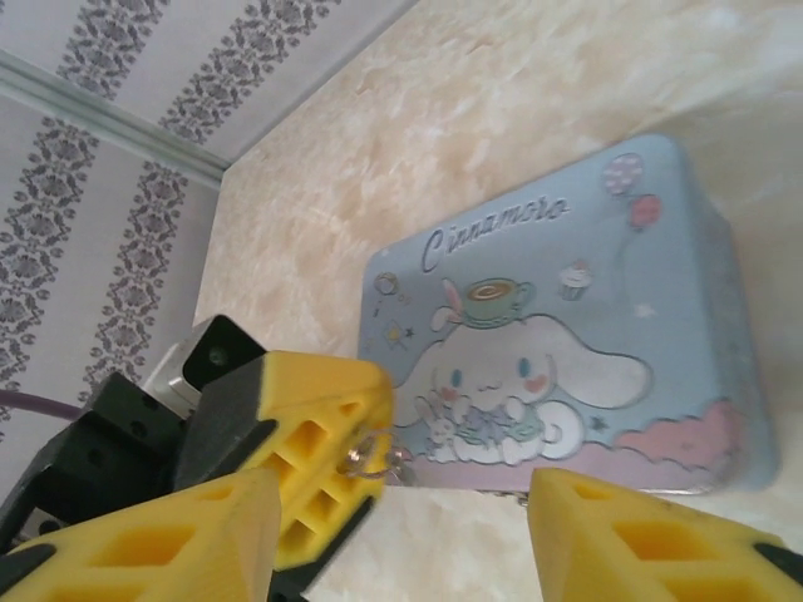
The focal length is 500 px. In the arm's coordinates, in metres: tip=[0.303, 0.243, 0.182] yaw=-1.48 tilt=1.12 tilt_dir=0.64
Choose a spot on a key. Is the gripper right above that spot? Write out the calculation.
Key: pixel (368, 453)
Spot straight below the gripper: (710, 511)
Gap right in the image ≈ -0.047 m
Gap up in the image ≈ 0.015 m
Image right, in the arm's axes = (cos(yaw), sin(yaw)) = (cos(-1.48), sin(-1.48)) = (0.091, -0.996)
Image up, in the arm's axes = (-sin(yaw), cos(yaw)) = (0.996, 0.091)
Move = gap right × image right + gap up × image up = -0.047 × (0.091, -0.996) + 0.015 × (0.996, 0.091) = (0.011, 0.048) m
Target = tip + move = (0.303, 0.243) + (0.011, 0.048) = (0.314, 0.291) m
Distance to move = √(0.011² + 0.048²) = 0.049 m
Lined up (within 0.02 m)? 0.049 ≥ 0.02, so no
